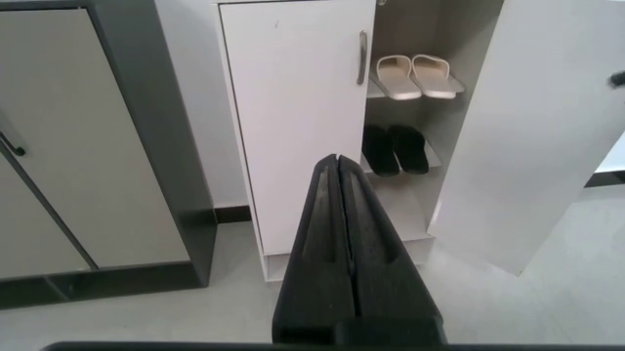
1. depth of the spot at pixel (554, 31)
49.1 centimetres
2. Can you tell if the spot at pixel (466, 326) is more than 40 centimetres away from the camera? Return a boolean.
True
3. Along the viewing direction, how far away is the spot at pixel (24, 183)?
60.3 centimetres
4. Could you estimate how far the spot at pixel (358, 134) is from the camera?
61.9 centimetres
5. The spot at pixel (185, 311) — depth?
85.1 centimetres
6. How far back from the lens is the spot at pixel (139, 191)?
64.9 centimetres
